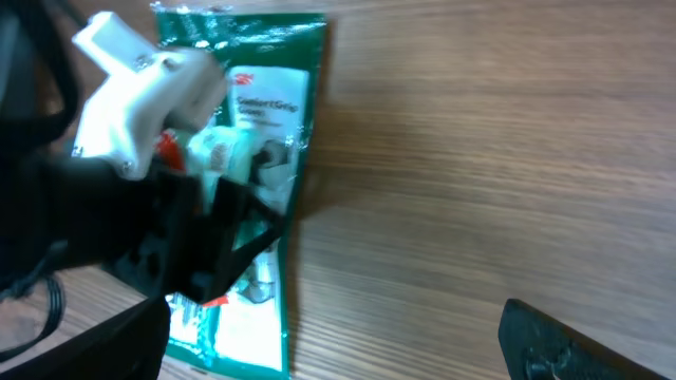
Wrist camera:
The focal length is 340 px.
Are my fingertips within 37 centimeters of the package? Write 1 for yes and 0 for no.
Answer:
1
